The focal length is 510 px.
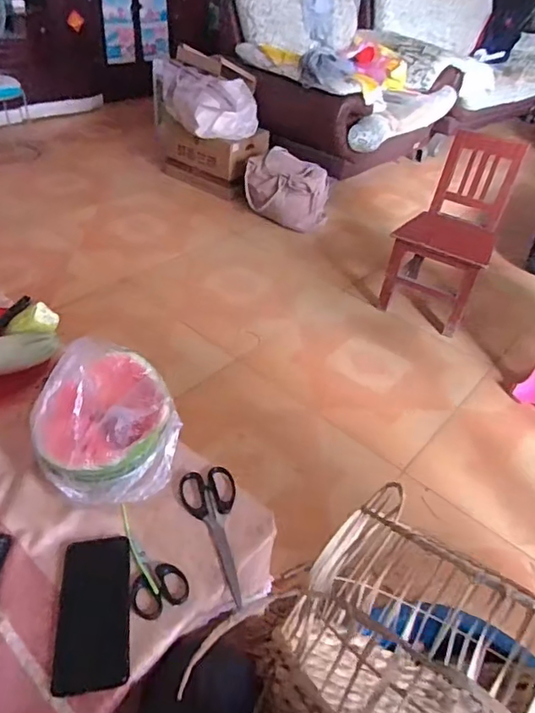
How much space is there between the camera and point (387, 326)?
1.79 meters

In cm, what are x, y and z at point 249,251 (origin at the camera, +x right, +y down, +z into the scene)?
(-7.6, -44.7, 214.0)

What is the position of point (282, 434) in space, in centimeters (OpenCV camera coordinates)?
(4.4, 22.7, 148.7)

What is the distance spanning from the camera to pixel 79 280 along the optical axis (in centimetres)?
183.0

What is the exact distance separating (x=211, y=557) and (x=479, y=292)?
5.919 feet

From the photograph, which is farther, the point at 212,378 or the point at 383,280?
the point at 383,280

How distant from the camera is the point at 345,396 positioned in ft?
5.27

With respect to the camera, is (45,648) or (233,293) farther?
(233,293)

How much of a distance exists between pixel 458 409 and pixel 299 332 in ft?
1.87

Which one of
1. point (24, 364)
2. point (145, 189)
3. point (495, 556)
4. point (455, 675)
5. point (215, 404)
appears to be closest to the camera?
point (455, 675)

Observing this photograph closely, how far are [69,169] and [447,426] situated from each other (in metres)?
2.28

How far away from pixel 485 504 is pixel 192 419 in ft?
2.61

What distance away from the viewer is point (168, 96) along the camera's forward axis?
2244mm

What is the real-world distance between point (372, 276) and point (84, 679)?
166.0 cm

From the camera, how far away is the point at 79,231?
7.245ft

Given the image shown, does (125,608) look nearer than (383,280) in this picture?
Yes

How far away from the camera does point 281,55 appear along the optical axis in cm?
226.3

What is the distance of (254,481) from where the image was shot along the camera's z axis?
1409mm

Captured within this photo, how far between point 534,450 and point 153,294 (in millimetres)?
1319

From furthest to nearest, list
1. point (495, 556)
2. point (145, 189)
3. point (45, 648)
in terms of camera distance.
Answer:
point (145, 189) → point (495, 556) → point (45, 648)

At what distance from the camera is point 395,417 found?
59.33 inches

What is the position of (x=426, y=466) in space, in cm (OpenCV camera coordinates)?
(42.1, 29.2, 136.1)

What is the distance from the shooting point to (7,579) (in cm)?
58.4
